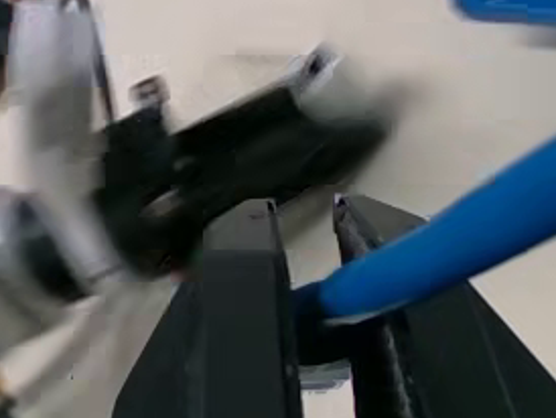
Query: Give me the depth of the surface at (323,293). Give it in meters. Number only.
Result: 0.079
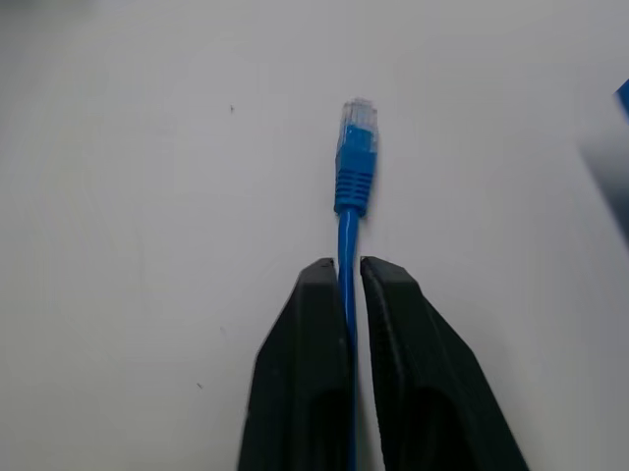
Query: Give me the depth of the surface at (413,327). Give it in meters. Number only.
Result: 0.068
